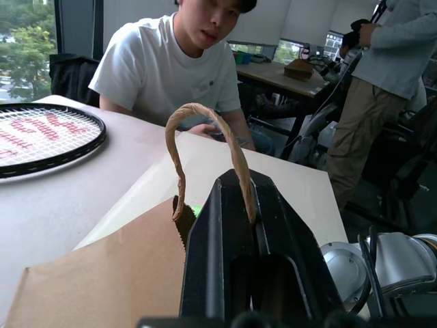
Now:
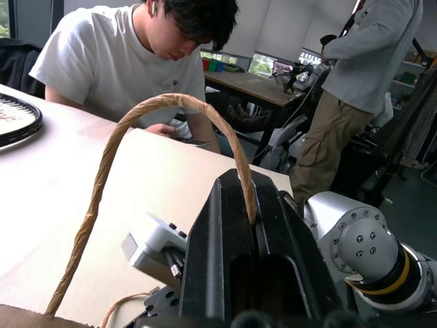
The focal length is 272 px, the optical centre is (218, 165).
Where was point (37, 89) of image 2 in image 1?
[91, 98]
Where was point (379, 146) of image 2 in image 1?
[415, 133]
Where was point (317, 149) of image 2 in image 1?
[352, 139]
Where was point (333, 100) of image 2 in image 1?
[367, 89]
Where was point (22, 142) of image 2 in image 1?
[93, 152]
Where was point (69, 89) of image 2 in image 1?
[121, 97]
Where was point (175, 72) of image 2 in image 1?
[211, 73]
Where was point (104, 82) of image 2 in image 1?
[149, 88]
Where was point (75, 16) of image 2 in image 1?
[125, 31]
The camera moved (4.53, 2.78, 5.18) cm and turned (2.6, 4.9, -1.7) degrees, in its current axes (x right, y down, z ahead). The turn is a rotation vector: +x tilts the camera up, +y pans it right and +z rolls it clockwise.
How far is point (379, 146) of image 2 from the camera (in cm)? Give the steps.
Same point in image 1: (415, 133)
Lens distortion: small
Without the rotation = (415, 133) rotated by (-2.6, -4.9, 1.7) degrees = (382, 152)
Shift in y = 152 - 146 = 6 px, too small to triangulate
Estimated depth: about 143.7 cm
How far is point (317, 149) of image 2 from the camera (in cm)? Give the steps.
Same point in image 1: (352, 139)
Lens distortion: small
Without the rotation = (352, 139) rotated by (-2.6, -4.9, 1.7) degrees = (324, 156)
Shift in x = 324 - 317 = 7 px, too small to triangulate
Estimated depth: about 131.3 cm
